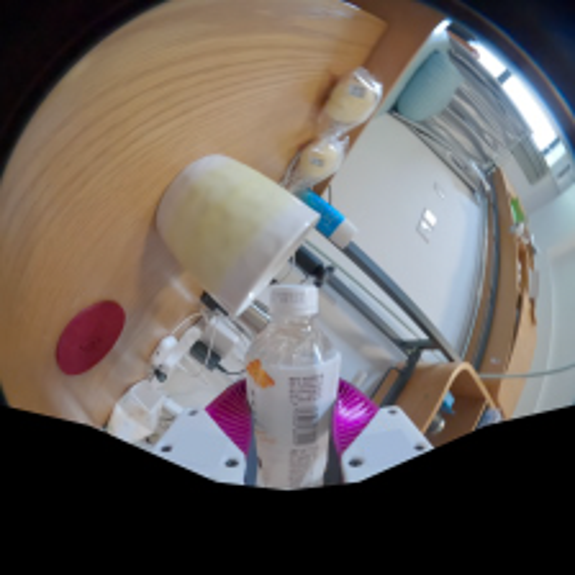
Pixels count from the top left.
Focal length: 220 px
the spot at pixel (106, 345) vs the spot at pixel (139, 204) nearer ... the spot at pixel (139, 204)
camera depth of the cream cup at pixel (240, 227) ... 4.3 in
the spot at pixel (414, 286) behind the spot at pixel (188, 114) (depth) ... 25.2 in
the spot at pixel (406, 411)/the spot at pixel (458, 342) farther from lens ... the spot at pixel (458, 342)
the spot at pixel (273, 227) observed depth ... 4.3 in
